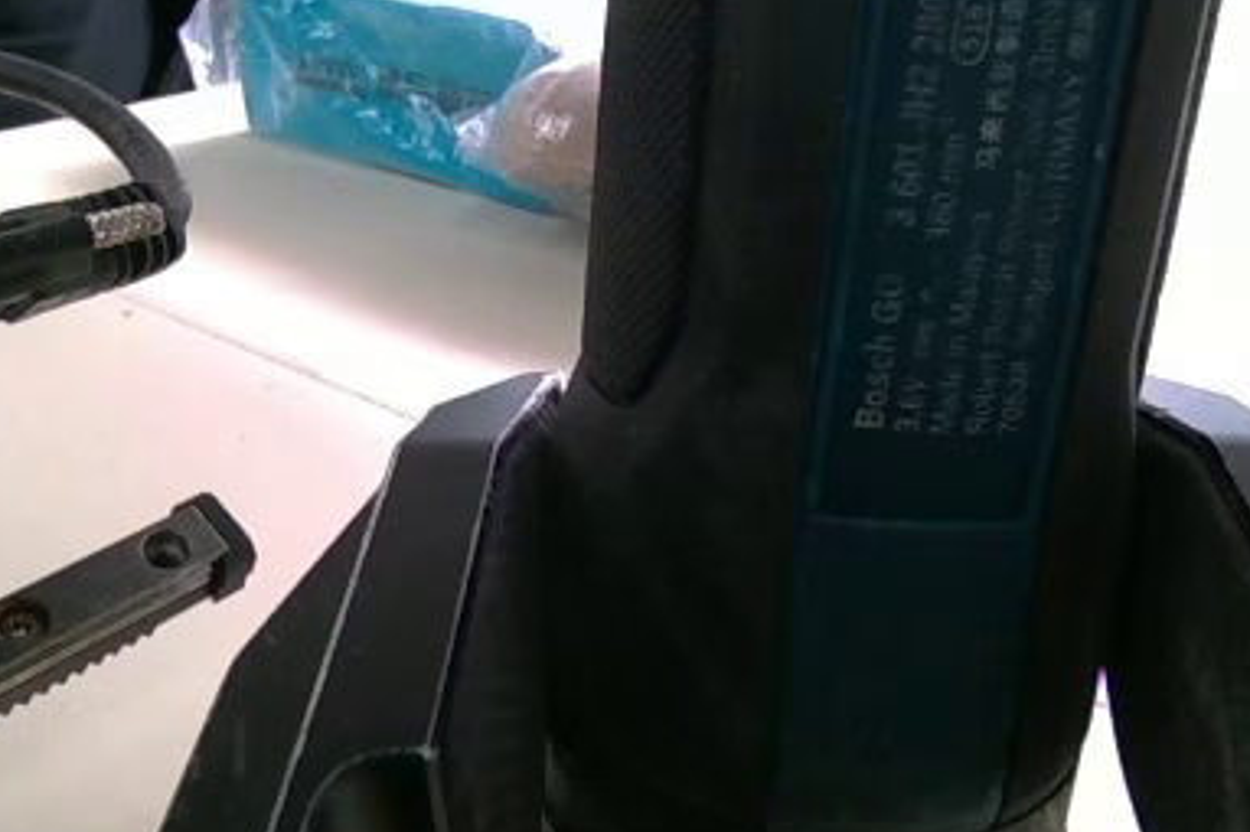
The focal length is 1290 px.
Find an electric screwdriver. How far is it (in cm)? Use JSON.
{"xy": [886, 187], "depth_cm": 6.6}
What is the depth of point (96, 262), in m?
0.14
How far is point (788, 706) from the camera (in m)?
0.08
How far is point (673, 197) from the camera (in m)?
0.07
